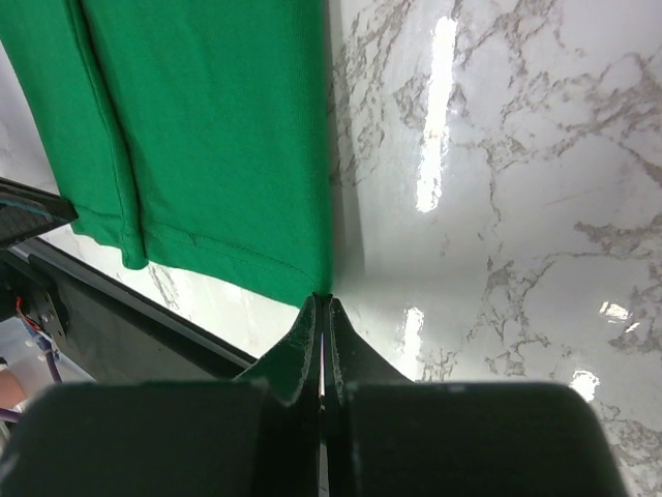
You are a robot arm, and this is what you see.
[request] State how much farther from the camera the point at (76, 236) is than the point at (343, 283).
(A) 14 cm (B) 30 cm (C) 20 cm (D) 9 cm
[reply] A
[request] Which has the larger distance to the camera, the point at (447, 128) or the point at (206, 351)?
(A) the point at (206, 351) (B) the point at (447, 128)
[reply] A
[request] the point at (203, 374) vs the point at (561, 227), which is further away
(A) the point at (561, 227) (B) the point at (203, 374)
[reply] B
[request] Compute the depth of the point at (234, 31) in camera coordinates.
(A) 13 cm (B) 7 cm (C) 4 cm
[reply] A
